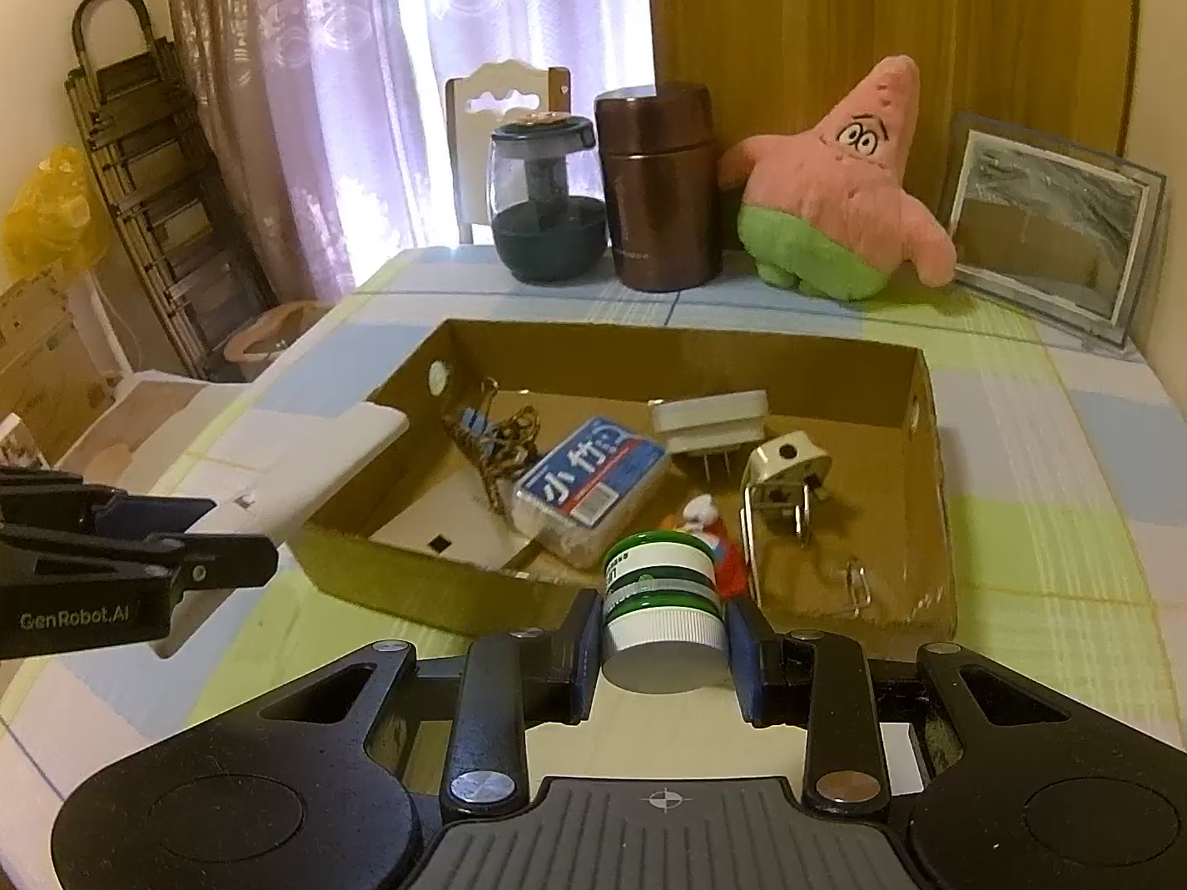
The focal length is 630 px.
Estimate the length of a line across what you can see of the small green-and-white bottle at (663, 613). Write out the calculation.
Physical size ≈ 3.8 cm
Edge pixels: (661, 529), (666, 693)
Size in the image = √((666 − 661)² + (693 − 529)²) = 164 px
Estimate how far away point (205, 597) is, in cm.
17.0
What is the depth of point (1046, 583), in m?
0.30
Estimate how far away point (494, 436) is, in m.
0.40
